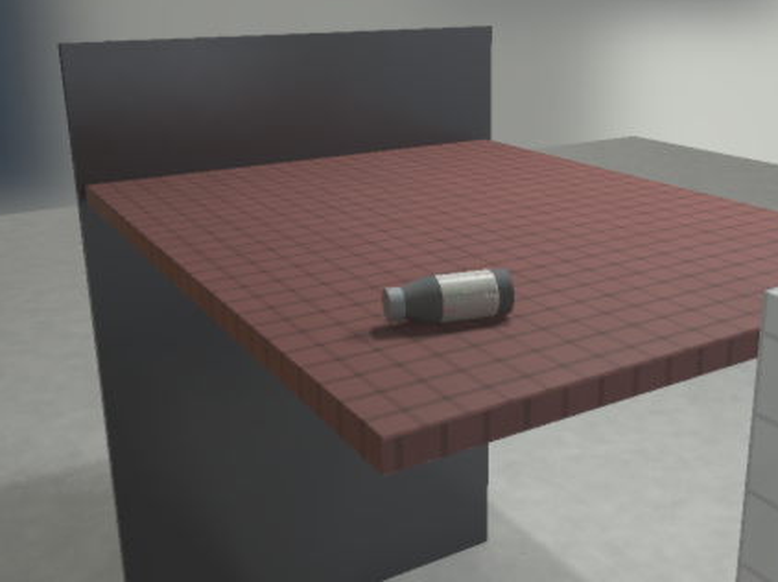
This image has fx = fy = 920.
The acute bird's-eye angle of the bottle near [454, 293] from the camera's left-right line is 16°.
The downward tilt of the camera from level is 19°.
